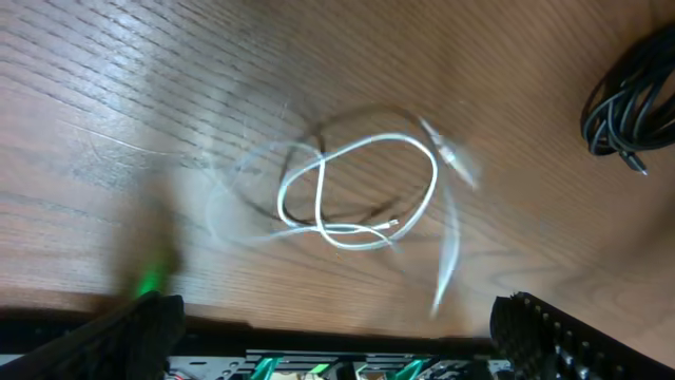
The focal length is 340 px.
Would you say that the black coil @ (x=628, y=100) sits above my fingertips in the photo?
Yes.

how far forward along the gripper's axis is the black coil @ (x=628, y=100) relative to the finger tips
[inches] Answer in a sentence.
The axial distance from the jaws to the black coil @ (x=628, y=100) is 6.1 in.

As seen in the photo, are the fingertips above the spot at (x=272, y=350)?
Yes.

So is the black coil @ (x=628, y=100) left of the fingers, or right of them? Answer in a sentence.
Compared with the jaws, the black coil @ (x=628, y=100) is off to the right.

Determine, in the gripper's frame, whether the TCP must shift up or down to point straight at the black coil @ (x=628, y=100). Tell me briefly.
Move up.

